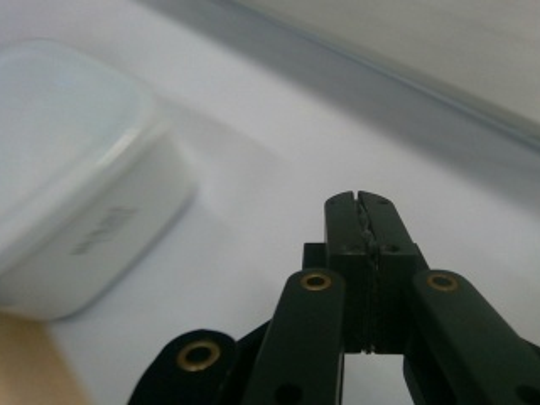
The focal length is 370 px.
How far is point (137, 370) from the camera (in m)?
0.163
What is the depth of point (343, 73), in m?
0.258
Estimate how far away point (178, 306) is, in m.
0.177
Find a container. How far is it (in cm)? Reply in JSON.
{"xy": [80, 184], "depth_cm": 13.7}
